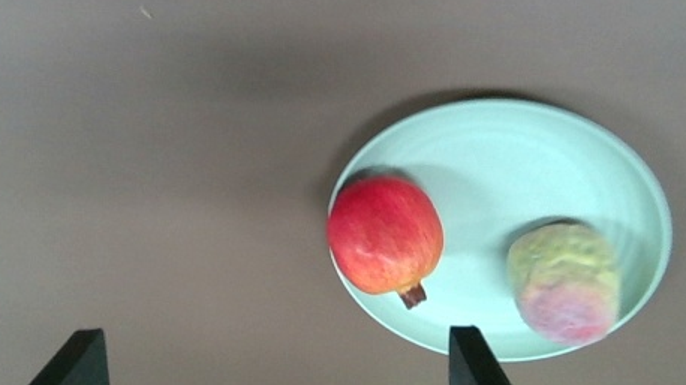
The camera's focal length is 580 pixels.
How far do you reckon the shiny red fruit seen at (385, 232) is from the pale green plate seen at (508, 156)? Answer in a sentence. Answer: The distance separating the shiny red fruit seen at (385, 232) and the pale green plate is roughly 9.5 cm.
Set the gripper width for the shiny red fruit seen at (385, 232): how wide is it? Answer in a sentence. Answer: The shiny red fruit seen at (385, 232) is approximately 7.7 cm in width.
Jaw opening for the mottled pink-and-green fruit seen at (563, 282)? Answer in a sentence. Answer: Edge to edge, the mottled pink-and-green fruit seen at (563, 282) spans 6.4 cm.
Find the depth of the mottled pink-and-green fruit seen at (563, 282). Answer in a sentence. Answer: The mottled pink-and-green fruit seen at (563, 282) sits 35.4 cm from the camera.
